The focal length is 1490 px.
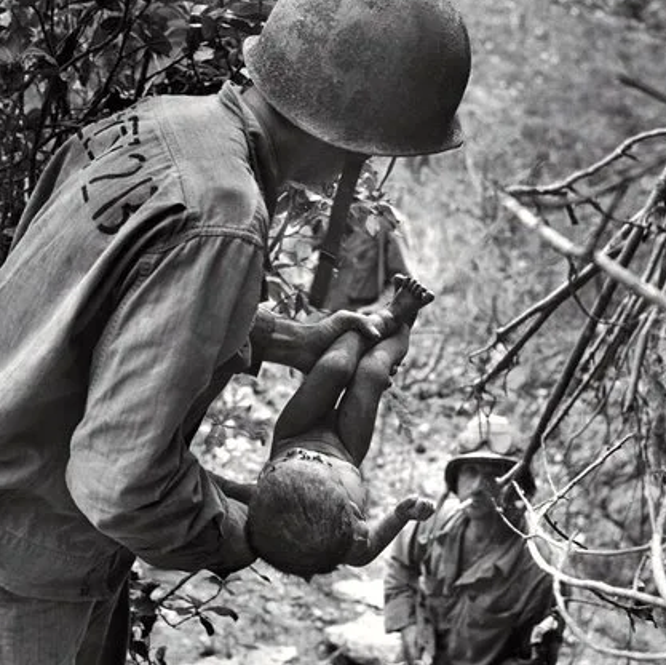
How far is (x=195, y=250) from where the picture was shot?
2717 mm

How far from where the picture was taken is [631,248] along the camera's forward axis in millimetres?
4803

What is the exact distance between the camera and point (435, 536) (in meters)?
5.90

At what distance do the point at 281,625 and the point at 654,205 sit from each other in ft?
10.0

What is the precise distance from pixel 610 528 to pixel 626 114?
510cm

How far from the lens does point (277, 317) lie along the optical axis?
3.38 m

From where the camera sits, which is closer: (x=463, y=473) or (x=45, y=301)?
(x=45, y=301)

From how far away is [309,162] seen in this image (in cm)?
310

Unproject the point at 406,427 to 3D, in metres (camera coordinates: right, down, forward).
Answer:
(0.22, 0.29, 4.49)

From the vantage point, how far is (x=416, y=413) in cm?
896

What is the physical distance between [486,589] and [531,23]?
303 inches

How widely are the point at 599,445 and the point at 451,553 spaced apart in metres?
2.00

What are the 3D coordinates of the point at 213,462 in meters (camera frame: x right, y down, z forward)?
(-0.62, 0.67, 7.71)

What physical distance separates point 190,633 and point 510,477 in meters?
2.38

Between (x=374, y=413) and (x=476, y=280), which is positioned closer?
(x=374, y=413)

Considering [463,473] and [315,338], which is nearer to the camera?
[315,338]

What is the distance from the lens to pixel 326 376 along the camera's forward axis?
322 cm

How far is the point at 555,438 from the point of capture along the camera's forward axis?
27.8 ft

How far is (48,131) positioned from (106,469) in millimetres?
1496

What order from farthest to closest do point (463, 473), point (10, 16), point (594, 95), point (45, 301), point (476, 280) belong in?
point (594, 95) > point (476, 280) > point (463, 473) > point (10, 16) > point (45, 301)

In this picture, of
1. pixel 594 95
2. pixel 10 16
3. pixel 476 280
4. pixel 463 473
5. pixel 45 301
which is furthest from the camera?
pixel 594 95

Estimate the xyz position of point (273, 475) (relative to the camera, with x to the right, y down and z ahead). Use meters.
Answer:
(-0.12, 0.29, 3.05)

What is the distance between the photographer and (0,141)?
12.8 ft
